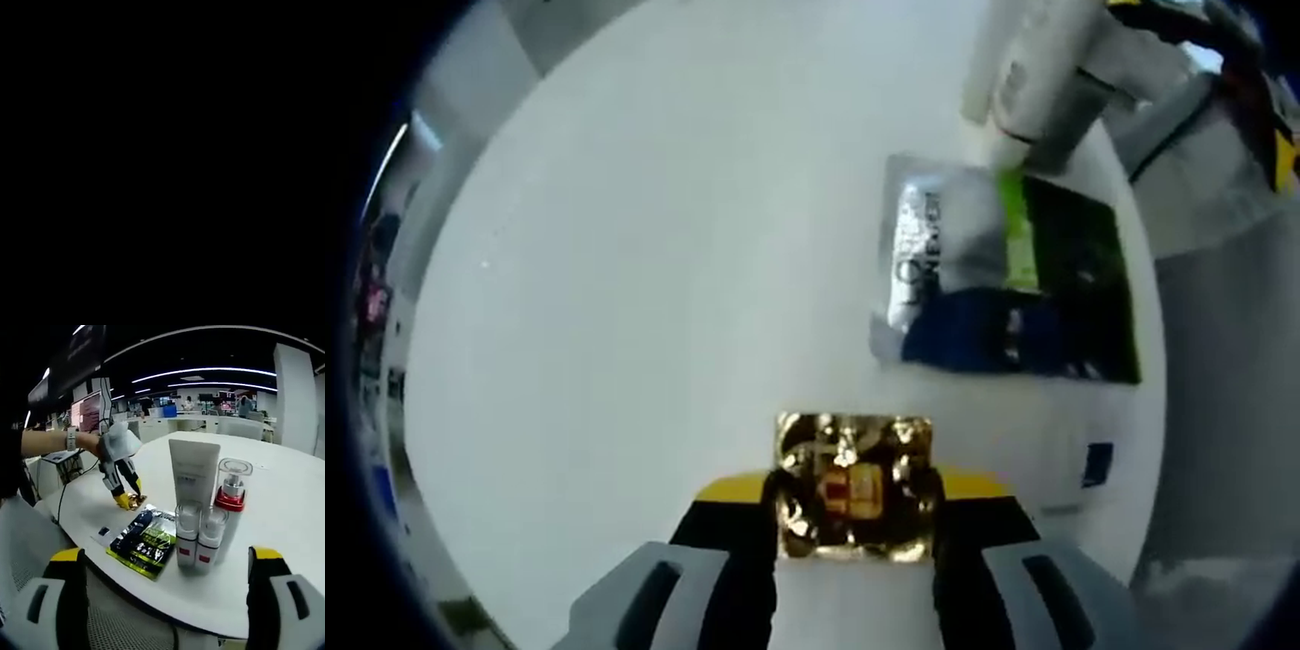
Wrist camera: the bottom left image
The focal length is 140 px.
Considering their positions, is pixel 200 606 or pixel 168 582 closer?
pixel 200 606

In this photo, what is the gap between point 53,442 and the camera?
23.1 cm

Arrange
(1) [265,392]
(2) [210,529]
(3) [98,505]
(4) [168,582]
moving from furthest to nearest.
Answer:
(1) [265,392]
(3) [98,505]
(4) [168,582]
(2) [210,529]

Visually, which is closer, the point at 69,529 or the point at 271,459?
the point at 69,529

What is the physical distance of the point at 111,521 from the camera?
0.318 metres

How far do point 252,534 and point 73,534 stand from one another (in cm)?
40.2

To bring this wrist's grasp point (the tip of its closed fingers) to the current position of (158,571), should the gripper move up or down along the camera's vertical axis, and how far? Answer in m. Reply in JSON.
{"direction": "down", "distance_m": 0.080}

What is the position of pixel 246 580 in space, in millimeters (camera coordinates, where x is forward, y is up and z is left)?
(161, -148, -130)

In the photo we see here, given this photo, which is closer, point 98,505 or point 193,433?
point 98,505

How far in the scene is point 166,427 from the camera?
2.658 meters

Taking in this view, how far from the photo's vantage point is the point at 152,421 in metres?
2.753

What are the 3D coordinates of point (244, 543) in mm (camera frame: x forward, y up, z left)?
(224, -107, -154)

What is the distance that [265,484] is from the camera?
0.378 metres

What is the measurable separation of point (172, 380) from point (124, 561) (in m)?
6.163

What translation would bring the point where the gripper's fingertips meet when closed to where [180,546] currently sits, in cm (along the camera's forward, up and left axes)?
(4.9, -2.2, -0.7)

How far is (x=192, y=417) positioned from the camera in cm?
246.4

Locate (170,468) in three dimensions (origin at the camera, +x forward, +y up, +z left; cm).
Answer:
(53.4, 7.0, -3.2)

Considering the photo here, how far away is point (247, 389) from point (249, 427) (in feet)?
14.206

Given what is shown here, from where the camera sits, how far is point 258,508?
294 mm

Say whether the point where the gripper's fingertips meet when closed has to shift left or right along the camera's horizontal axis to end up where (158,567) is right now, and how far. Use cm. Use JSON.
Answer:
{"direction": "left", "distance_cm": 2.4}

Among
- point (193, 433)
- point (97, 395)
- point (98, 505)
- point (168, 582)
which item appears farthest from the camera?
point (193, 433)

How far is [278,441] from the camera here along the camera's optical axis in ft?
6.184

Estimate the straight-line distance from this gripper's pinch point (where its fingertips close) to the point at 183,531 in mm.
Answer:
35

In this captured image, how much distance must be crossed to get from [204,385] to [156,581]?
5793 mm

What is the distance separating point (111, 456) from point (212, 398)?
517.8 cm

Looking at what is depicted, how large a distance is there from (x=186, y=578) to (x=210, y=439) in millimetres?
893

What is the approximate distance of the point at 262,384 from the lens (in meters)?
2.967
